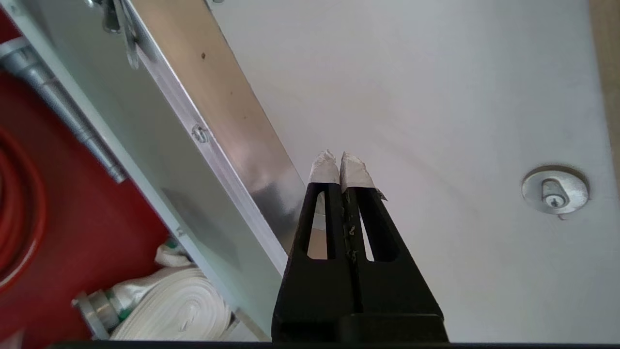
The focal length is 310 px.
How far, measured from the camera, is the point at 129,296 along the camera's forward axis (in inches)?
25.20

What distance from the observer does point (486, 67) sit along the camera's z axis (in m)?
0.301

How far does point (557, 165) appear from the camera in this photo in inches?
12.27

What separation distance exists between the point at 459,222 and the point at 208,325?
56.6 cm

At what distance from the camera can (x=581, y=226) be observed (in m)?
0.329

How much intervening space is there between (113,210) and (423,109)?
66.7cm

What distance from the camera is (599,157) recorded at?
288 mm

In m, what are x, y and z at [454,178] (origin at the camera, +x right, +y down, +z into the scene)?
(0.172, 0.005, 0.379)

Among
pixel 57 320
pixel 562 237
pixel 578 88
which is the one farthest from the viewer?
pixel 57 320

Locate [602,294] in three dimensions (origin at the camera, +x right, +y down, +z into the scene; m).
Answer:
(0.332, 0.138, 0.357)

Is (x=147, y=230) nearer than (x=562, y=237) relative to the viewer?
No

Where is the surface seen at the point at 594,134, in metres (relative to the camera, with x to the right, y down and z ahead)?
(0.255, -0.036, 0.282)

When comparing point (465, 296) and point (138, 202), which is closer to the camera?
point (465, 296)

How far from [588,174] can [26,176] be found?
0.790 m

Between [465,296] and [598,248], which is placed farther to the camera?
[465,296]

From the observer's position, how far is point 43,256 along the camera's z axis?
584mm

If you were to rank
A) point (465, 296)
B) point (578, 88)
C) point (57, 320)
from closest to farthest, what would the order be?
point (578, 88)
point (465, 296)
point (57, 320)

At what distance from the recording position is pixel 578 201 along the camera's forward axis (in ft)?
1.042

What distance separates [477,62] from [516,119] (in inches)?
2.72

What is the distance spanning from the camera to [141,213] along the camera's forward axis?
726 millimetres

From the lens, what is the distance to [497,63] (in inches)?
11.60

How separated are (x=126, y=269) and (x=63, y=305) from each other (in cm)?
12.1

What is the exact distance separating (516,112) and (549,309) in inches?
10.95
